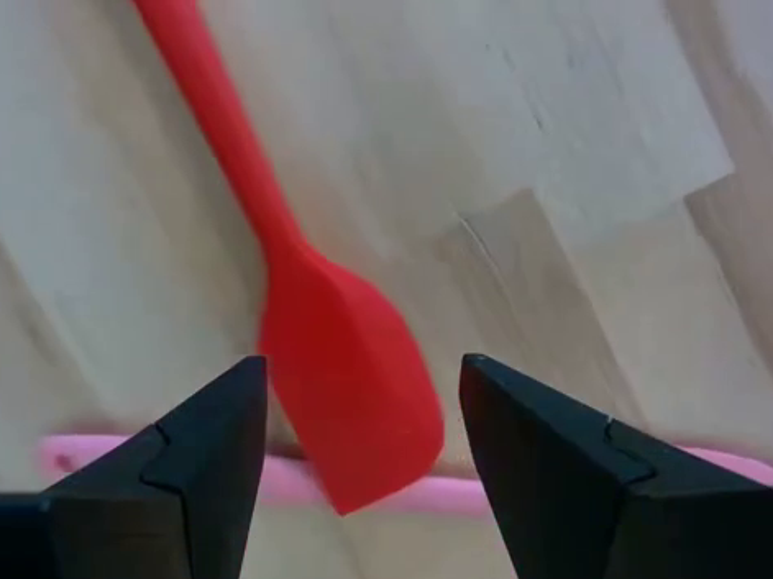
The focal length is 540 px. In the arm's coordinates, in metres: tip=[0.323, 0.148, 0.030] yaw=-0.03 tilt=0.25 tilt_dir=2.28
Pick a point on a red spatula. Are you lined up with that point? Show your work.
Red spatula: pixel (335, 369)
Where the gripper would land: (385, 344)
Gap right in the image: about -0.014 m
Gap up in the image: about -0.006 m
Image right, in the arm's axes = (cos(yaw), sin(yaw)) = (cos(-0.03), sin(-0.03)) = (1.000, -0.030)
Image up, in the arm's axes = (-sin(yaw), cos(yaw)) = (0.030, 1.000)
Move = gap right * image right + gap up * image up = -0.014 * (1.000, -0.030) + (-0.006) * (0.030, 1.000) = (-0.014, -0.006) m
Goal = tip + move = (0.323, 0.148) + (-0.014, -0.006) = (0.309, 0.142) m
Distance to move = sqrt((-0.014)^2 + (-0.006)^2) = 0.015 m
Lined up (within 0.02 m)? 0.015 < 0.02, so yes
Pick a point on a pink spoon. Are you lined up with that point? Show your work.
Pink spoon: pixel (278, 476)
Where the gripper would land: (385, 344)
Gap right in the image: about -0.030 m
Gap up in the image: about -0.040 m
Image right, in the arm's axes = (cos(yaw), sin(yaw)) = (cos(-0.03), sin(-0.03)) = (1.000, -0.030)
Image up, in the arm's axes = (-sin(yaw), cos(yaw)) = (0.030, 1.000)
Move = gap right * image right + gap up * image up = -0.030 * (1.000, -0.030) + (-0.040) * (0.030, 1.000) = (-0.031, -0.039) m
Goal = tip + move = (0.323, 0.148) + (-0.031, -0.039) = (0.292, 0.109) m
Distance to move = sqrt((-0.031)^2 + (-0.039)^2) = 0.050 m
Lined up (within 0.02 m)? 0.050 >= 0.02, so no
